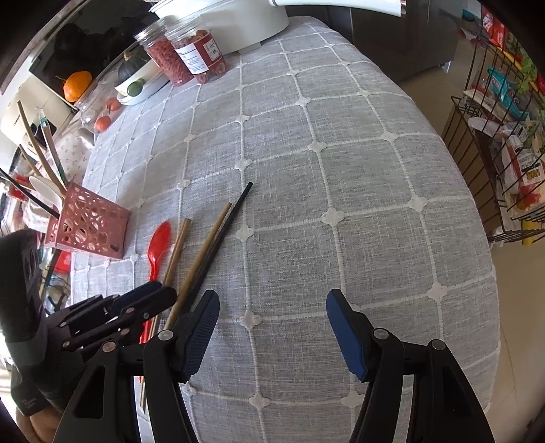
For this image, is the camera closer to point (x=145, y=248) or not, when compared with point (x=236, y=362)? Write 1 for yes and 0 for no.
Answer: 0
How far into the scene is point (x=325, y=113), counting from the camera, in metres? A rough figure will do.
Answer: about 0.18 meters
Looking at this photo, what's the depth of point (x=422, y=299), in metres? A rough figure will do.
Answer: about 0.12 meters
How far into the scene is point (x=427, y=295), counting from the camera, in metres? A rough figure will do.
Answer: about 0.12 meters
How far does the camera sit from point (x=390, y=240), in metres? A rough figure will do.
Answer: about 0.14 meters
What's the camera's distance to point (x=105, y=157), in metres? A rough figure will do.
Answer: about 0.29 meters
